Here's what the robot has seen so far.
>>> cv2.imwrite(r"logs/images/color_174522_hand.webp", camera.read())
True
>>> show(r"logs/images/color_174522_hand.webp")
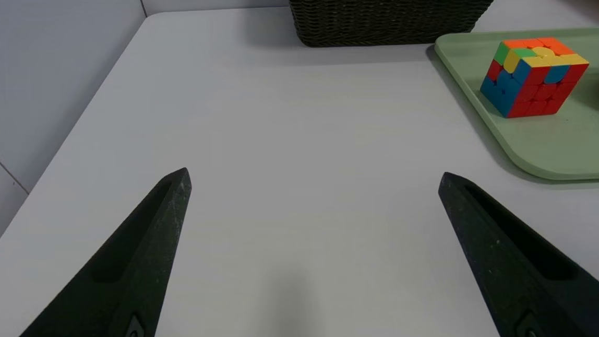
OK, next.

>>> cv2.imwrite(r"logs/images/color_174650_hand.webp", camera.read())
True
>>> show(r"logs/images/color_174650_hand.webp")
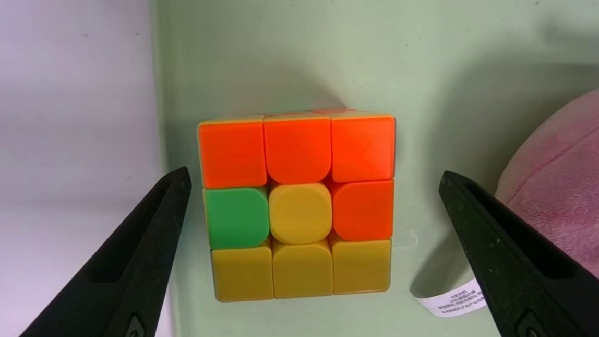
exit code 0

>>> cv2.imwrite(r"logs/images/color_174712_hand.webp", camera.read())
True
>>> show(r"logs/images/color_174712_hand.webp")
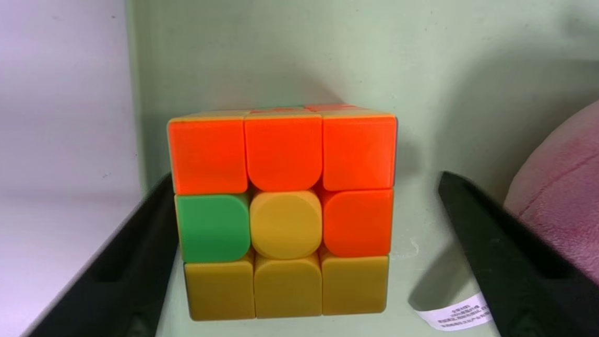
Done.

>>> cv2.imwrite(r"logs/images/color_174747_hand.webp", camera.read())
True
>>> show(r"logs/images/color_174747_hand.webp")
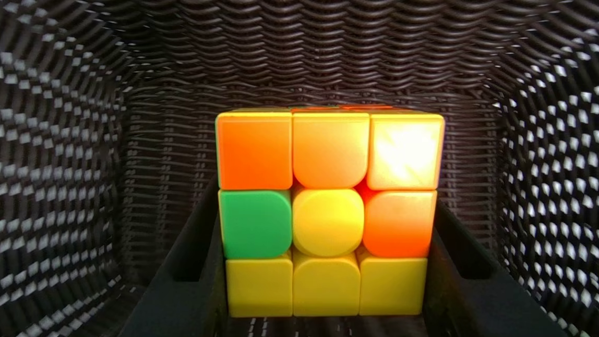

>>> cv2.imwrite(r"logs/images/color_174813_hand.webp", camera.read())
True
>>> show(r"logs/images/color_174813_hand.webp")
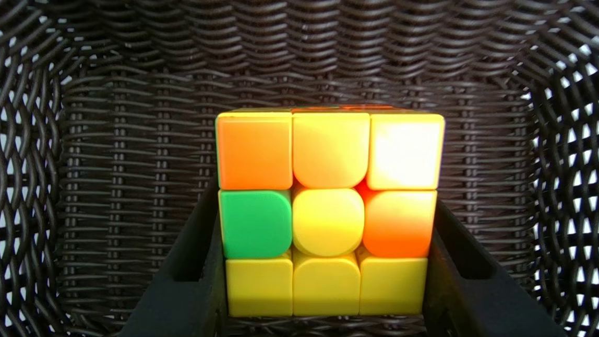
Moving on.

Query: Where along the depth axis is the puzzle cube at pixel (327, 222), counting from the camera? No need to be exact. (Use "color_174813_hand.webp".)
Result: Approximately 4 in.
